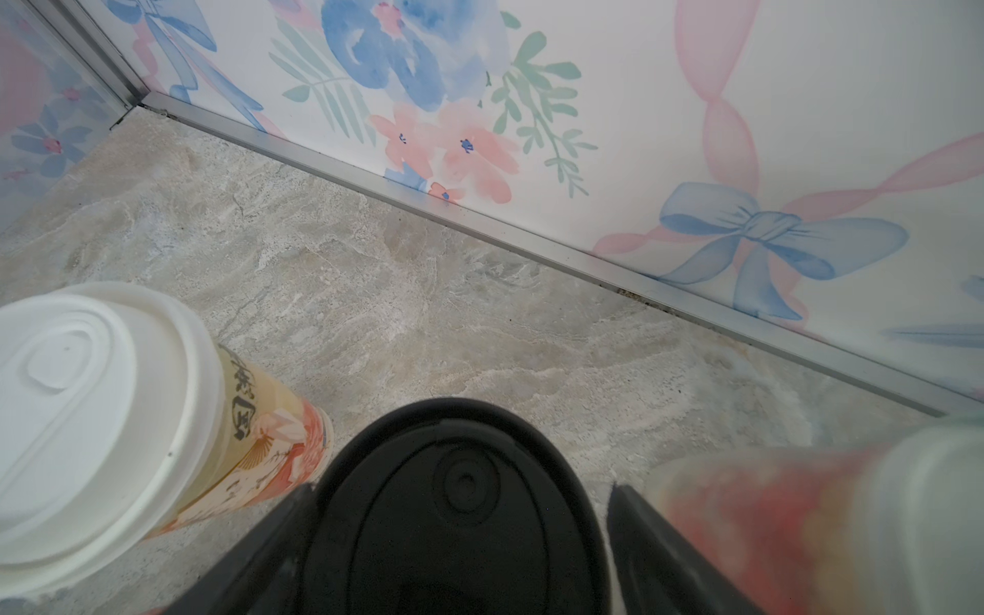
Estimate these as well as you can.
sideways alignment to the black lid at (457,511)	left 0.004 m
the cream cup at (107,415) left-right relation to gripper	left
the cream cup at (107,415) along-axis distance ahead of gripper	0.012 m
vertical gripper jog to the cream cup at (107,415) in wrist frame	up 0.018 m
